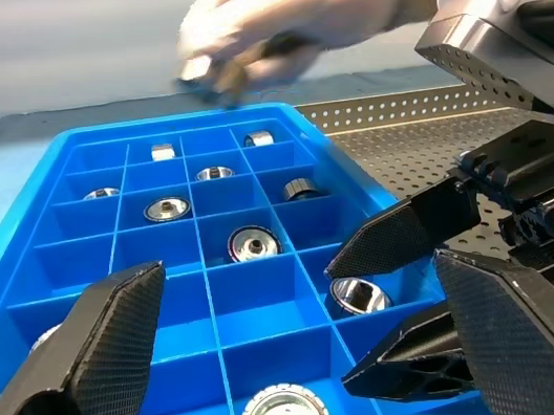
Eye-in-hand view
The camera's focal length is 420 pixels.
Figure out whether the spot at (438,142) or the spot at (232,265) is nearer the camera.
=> spot at (232,265)
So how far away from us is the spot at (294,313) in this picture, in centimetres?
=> 24.5
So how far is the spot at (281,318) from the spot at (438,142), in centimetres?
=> 42.4
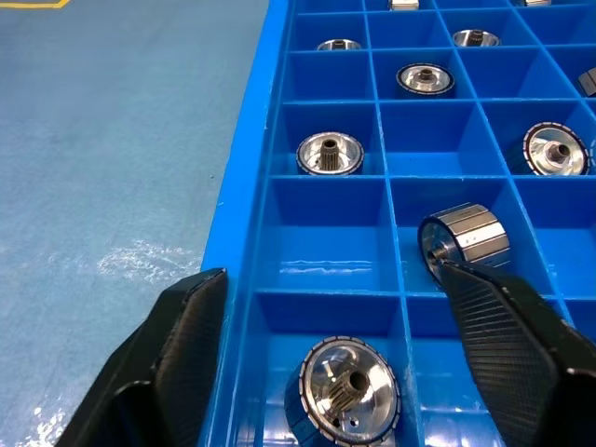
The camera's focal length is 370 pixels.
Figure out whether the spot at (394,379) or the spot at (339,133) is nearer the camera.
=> spot at (394,379)
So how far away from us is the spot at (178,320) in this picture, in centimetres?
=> 7.1
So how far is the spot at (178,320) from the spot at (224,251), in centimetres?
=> 5.0
